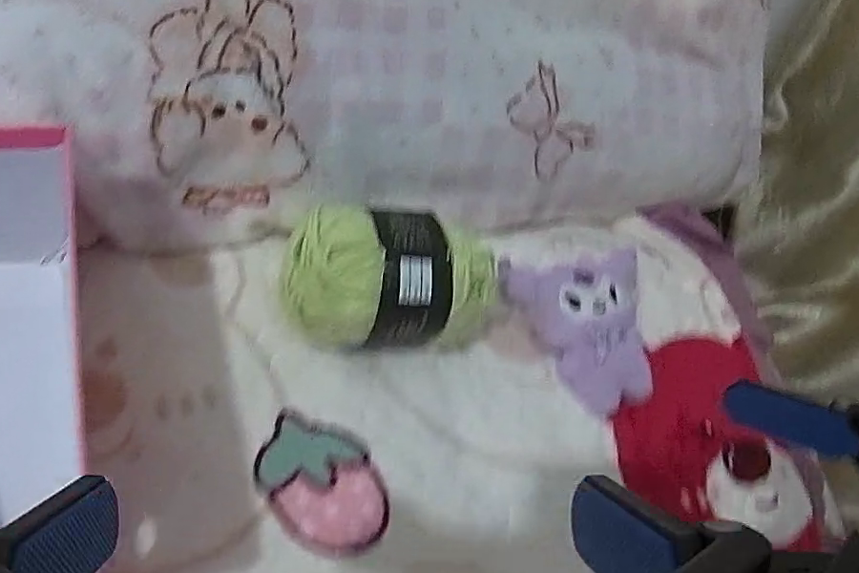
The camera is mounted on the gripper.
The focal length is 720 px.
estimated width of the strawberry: 3.0in
